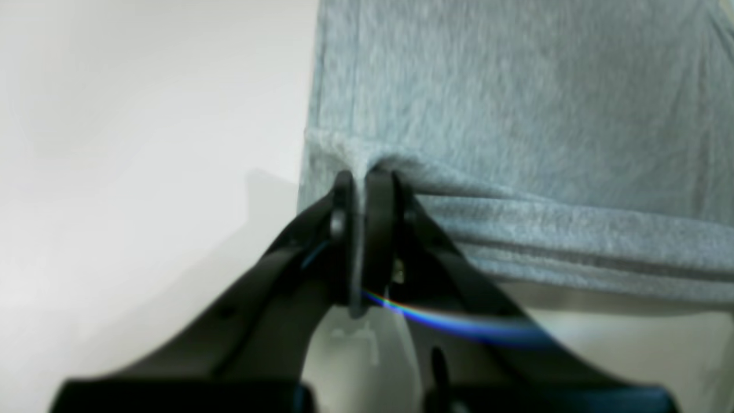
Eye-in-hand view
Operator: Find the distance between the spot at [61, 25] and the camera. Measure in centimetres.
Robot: 15.4 centimetres
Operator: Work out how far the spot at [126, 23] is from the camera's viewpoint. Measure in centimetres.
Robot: 16.3 centimetres
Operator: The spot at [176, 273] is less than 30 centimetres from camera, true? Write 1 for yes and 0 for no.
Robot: 1
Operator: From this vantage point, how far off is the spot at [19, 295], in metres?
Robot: 0.146 metres
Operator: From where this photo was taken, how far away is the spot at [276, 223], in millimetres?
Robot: 181 millimetres
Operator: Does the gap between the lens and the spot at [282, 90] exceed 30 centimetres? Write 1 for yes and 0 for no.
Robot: 0
